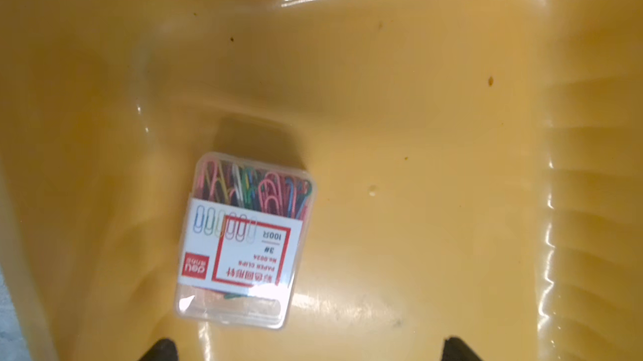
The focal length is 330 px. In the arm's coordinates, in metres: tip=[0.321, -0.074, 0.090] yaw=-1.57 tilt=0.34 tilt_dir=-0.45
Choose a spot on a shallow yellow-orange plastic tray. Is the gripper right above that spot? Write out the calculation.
Shallow yellow-orange plastic tray: at (481, 36)
Spot straight below the gripper: (290, 265)
Gap right in the picture ≈ 0.103 m
Gap up in the picture ≈ 0.096 m
Picture right, in the arm's axes = (cos(yaw), sin(yaw)) = (cos(-1.57), sin(-1.57)) = (0.001, -1.000)
Picture up, in the arm's axes = (-sin(yaw), cos(yaw)) = (1.000, 0.001)
Move = gap right * picture right + gap up * picture up = 0.103 * (0.001, -1.000) + 0.096 * (1.000, 0.001) = (0.096, -0.103) m
New position = tip + move = (0.321, -0.074) + (0.096, -0.103) = (0.417, -0.177) m
Distance to move = sqrt(0.096^2 + (-0.103)^2) = 0.141 m
Lined up (within 0.02 m)? 0.141 >= 0.02, so no
